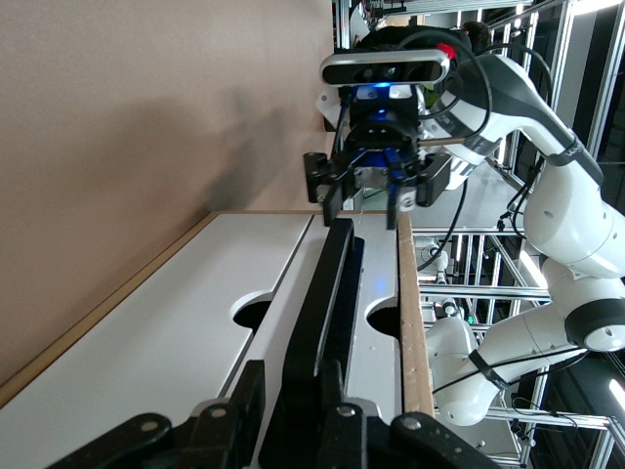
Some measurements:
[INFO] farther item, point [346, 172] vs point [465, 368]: point [465, 368]
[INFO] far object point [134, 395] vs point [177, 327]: point [177, 327]
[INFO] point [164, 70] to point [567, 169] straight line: 49.5 cm
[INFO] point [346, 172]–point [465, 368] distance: 64.4 cm
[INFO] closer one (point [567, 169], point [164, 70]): point [164, 70]
